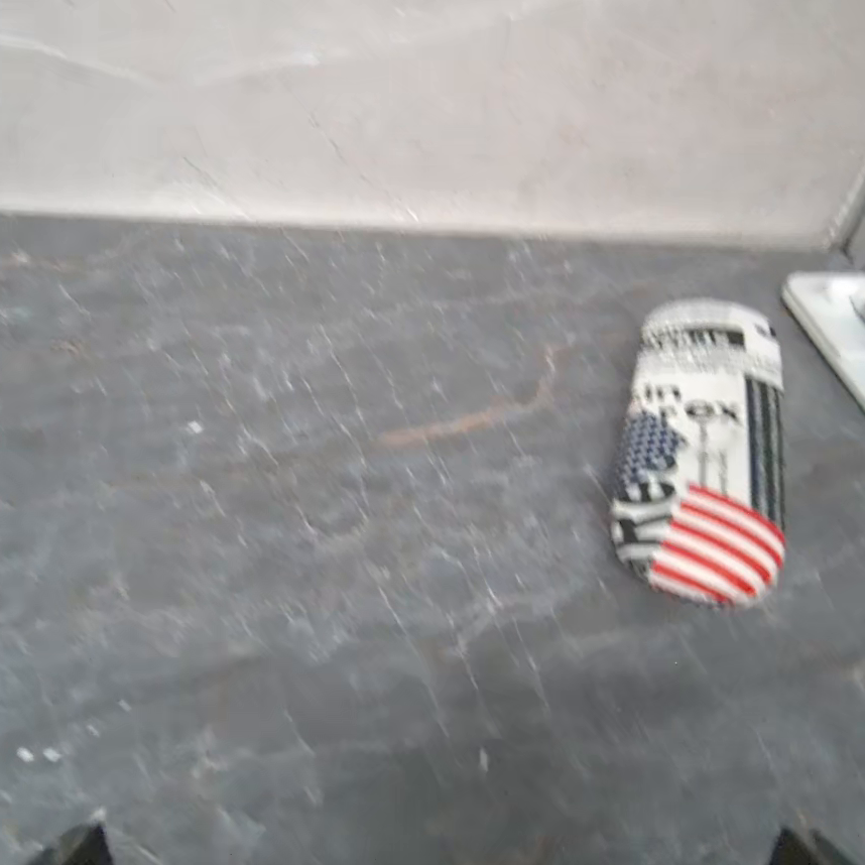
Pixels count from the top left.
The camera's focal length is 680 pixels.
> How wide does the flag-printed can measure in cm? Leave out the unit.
5.7
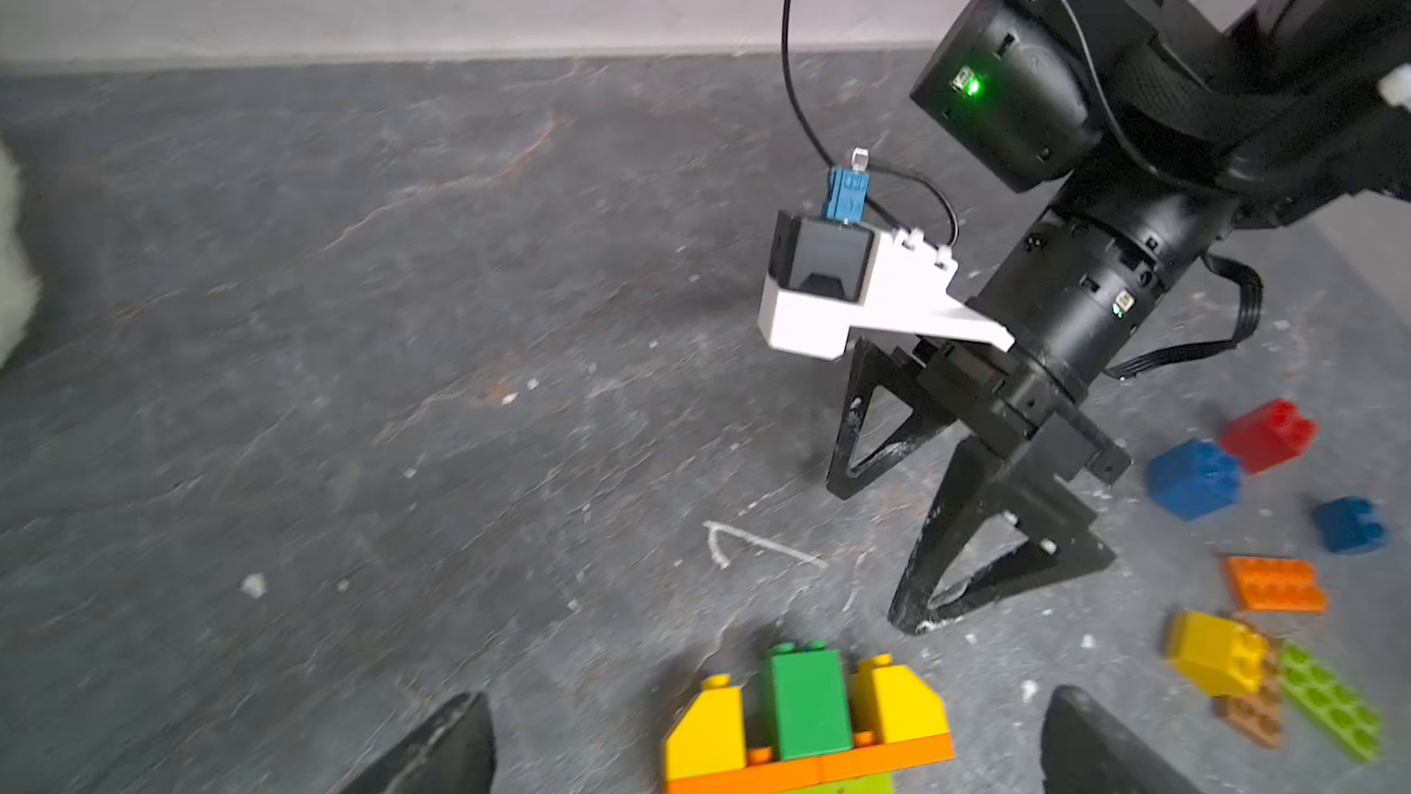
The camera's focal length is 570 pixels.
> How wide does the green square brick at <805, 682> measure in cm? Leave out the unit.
3.7
